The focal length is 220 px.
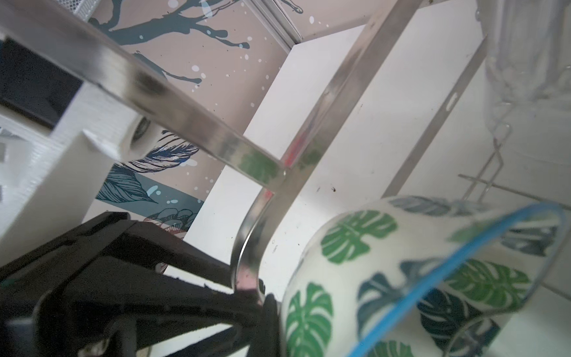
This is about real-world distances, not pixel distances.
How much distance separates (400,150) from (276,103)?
1.008 feet

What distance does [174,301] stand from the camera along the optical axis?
0.294ft

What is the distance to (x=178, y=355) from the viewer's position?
0.338 ft

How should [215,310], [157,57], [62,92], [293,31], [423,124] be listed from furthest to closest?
[293,31] > [157,57] > [423,124] > [215,310] > [62,92]

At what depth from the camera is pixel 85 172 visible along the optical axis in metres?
0.091

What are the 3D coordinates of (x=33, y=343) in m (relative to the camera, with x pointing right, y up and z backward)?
(-0.075, -0.046, -0.065)

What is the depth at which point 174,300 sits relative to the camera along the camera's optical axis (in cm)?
9.0

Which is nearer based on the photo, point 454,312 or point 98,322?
point 98,322

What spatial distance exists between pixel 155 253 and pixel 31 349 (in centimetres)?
5.3

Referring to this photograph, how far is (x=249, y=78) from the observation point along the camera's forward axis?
0.562 m

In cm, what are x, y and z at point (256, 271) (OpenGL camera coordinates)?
(-1.4, -4.3, -10.9)

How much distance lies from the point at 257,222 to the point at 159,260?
6.2cm

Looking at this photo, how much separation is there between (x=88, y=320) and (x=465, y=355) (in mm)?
165

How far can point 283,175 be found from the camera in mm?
97

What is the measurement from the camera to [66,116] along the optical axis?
0.247 ft

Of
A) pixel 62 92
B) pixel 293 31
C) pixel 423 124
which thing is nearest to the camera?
pixel 62 92

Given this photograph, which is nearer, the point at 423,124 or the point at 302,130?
the point at 302,130

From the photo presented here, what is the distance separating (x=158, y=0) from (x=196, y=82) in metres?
0.147

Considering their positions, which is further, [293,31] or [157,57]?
[293,31]

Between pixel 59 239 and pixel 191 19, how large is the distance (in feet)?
1.677

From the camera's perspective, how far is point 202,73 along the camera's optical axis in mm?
505

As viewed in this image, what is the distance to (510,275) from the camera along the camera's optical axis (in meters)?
0.093

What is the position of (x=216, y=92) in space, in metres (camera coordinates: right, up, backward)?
(-0.166, 0.194, -0.533)
